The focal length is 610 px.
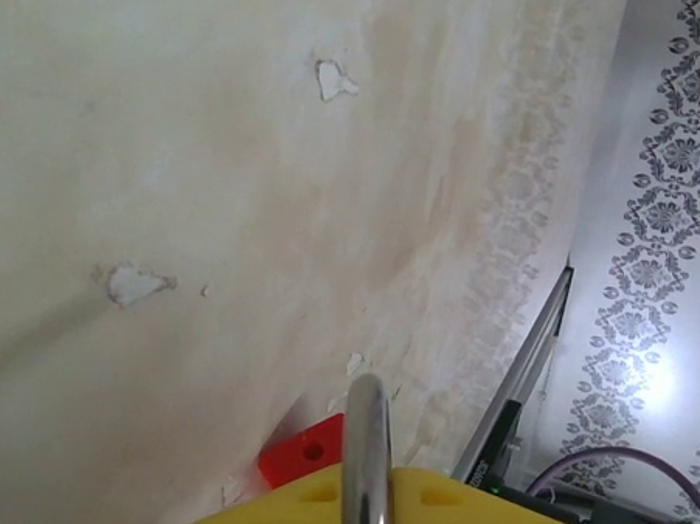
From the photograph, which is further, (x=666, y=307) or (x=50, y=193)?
(x=666, y=307)

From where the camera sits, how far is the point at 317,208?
11.6 cm

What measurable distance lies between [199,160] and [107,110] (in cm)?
1.7

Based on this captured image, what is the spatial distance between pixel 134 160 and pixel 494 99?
155 millimetres

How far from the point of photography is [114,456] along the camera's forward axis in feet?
0.276

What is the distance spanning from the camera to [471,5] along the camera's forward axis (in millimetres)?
161

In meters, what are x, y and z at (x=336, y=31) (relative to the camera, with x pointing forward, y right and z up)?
(0.106, -0.002, 0.040)

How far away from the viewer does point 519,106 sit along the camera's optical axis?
238 mm

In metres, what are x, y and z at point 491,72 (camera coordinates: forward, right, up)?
(0.192, 0.045, 0.060)

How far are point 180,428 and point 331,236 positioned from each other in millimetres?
48

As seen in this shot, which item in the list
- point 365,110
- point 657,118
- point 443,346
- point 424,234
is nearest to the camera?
point 365,110

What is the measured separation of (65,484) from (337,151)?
0.236 ft

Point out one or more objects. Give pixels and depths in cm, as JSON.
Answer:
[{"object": "metal shackle", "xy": [367, 453], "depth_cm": 7.0}]

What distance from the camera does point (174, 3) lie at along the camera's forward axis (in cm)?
7.3

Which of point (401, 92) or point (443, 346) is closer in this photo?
point (401, 92)

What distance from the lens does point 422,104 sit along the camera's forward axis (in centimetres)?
15.0

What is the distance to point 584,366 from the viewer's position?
651 mm

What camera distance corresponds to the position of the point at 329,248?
4.93 inches
